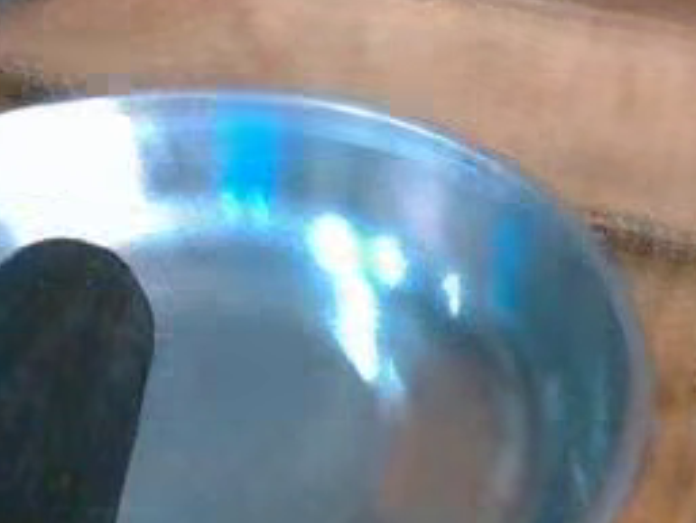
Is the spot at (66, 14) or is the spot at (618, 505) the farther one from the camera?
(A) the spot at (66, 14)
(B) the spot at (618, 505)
A
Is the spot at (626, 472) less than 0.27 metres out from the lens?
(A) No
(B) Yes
B
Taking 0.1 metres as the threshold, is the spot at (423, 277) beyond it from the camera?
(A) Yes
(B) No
A
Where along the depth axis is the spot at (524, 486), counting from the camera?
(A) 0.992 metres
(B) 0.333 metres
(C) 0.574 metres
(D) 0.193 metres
D
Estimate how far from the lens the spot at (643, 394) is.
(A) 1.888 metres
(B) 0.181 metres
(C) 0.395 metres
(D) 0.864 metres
B
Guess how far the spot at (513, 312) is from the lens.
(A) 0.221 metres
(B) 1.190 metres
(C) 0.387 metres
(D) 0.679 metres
A
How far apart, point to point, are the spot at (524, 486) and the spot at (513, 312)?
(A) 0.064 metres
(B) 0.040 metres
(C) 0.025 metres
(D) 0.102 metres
B
